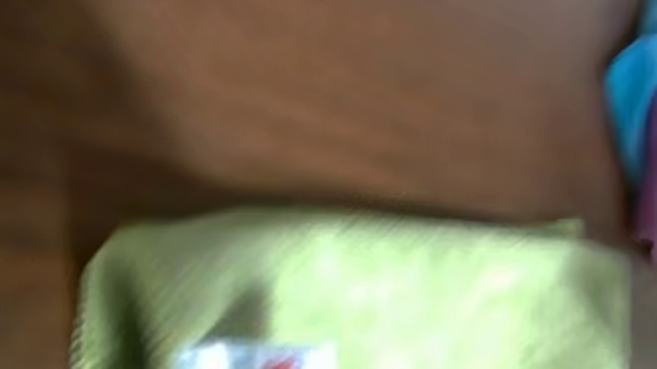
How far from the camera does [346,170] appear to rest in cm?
23.0

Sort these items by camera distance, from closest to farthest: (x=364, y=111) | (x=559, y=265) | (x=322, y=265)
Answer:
(x=322, y=265)
(x=364, y=111)
(x=559, y=265)

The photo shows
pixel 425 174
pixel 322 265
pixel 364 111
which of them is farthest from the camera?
pixel 425 174

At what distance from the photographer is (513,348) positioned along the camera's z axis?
0.272 meters

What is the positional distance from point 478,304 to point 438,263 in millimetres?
35

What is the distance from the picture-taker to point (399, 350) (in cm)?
21.5

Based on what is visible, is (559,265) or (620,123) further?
(620,123)

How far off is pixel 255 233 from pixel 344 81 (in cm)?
8.4

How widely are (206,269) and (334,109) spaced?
92 millimetres

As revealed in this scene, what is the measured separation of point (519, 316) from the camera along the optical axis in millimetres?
278

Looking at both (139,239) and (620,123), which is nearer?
(139,239)

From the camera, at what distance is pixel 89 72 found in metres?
0.159

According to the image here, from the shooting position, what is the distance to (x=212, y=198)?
184 mm

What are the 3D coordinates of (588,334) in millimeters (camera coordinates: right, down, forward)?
(126, 74, 316)

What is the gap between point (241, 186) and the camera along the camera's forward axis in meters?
0.193

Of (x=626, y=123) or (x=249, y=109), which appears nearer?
(x=249, y=109)

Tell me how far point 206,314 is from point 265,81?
3.27 inches

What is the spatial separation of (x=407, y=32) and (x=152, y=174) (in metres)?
0.136

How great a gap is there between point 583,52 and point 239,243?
309 mm

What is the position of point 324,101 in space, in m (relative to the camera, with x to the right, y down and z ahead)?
(-0.002, -0.028, 0.224)

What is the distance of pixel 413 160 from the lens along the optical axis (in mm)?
261

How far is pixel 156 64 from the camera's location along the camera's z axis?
17.4 centimetres

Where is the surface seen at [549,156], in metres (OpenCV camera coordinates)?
(0.118, -0.014, 0.356)
